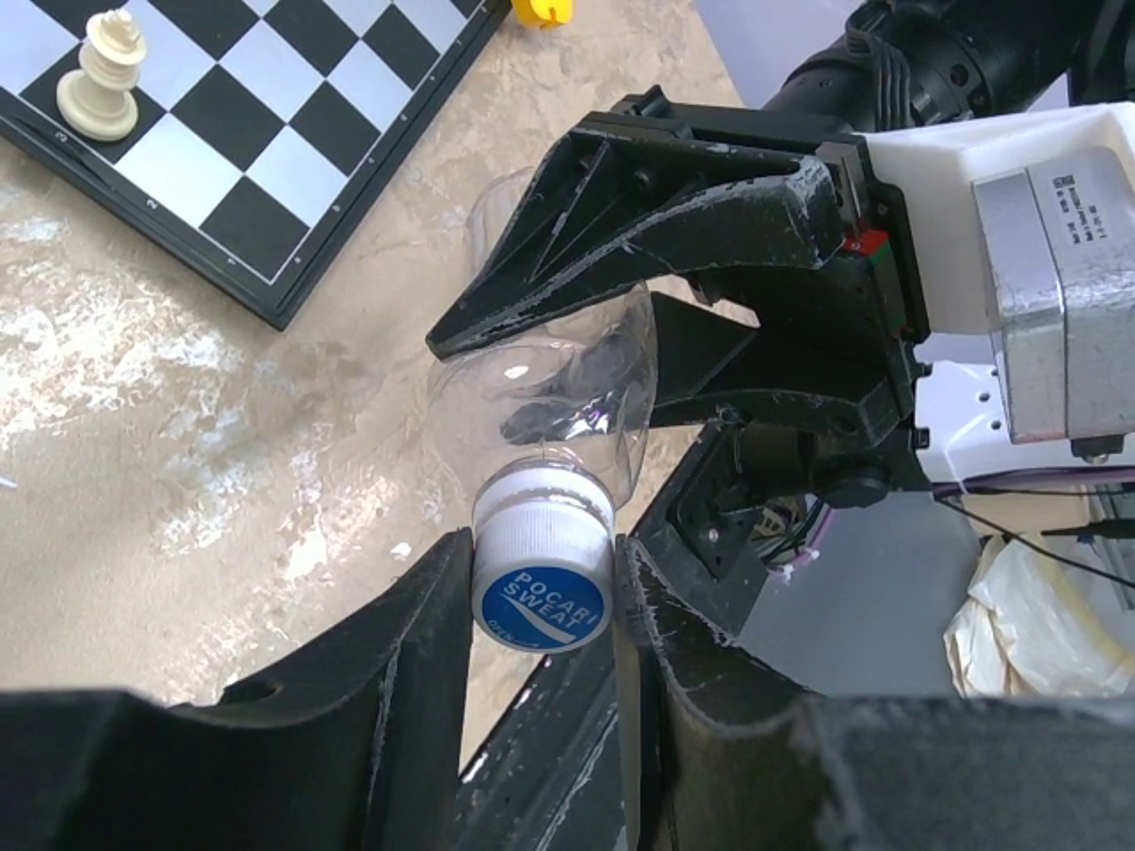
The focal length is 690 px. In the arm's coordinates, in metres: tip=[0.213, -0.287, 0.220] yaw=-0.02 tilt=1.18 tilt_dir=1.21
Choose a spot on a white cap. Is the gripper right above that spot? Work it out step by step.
White cap: at (545, 550)
Going straight down, the gripper lands at: (540, 545)
Error right in the picture ≈ -0.009 m
Error up in the picture ≈ -0.002 m
Picture right, in the arm's axes = (cos(yaw), sin(yaw)) = (cos(-0.02), sin(-0.02)) = (1.000, -0.020)
Picture up, in the arm's axes = (-sin(yaw), cos(yaw)) = (0.020, 1.000)
Move = error right · picture right + error up · picture up = -0.009 · (1.000, -0.020) + (-0.002) · (0.020, 1.000) = (-0.009, -0.002) m
Goal = tip + move = (0.213, -0.287) + (-0.009, -0.002) = (0.204, -0.289) m
Distance to move = √((-0.009)² + (-0.002)²) = 0.009 m
Lined up (within 0.02 m)? 0.009 < 0.02, so yes
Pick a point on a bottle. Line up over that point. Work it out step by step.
Bottle: at (538, 417)
Going straight down, the gripper lands at: (540, 545)
Error right in the picture ≈ 0.003 m
Error up in the picture ≈ 0.029 m
Picture right, in the arm's axes = (cos(yaw), sin(yaw)) = (cos(-0.02), sin(-0.02)) = (1.000, -0.020)
Picture up, in the arm's axes = (-sin(yaw), cos(yaw)) = (0.020, 1.000)
Move = error right · picture right + error up · picture up = 0.003 · (1.000, -0.020) + 0.029 · (0.020, 1.000) = (0.004, 0.029) m
Goal = tip + move = (0.213, -0.287) + (0.004, 0.029) = (0.217, -0.258) m
Distance to move = √(0.004² + 0.029²) = 0.029 m
Lined up to begin with (within 0.02 m)? 0.029 ≥ 0.02, so no
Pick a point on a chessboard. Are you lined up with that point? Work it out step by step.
Chessboard: at (281, 107)
Going straight down, the gripper lands at: (540, 545)
Error right in the picture ≈ -0.018 m
Error up in the picture ≈ 0.209 m
Picture right, in the arm's axes = (cos(yaw), sin(yaw)) = (cos(-0.02), sin(-0.02)) = (1.000, -0.020)
Picture up, in the arm's axes = (-sin(yaw), cos(yaw)) = (0.020, 1.000)
Move = error right · picture right + error up · picture up = -0.018 · (1.000, -0.020) + 0.209 · (0.020, 1.000) = (-0.014, 0.209) m
Goal = tip + move = (0.213, -0.287) + (-0.014, 0.209) = (0.199, -0.078) m
Distance to move = √((-0.014)² + 0.209²) = 0.209 m
Lined up (within 0.02 m)? 0.209 ≥ 0.02, so no
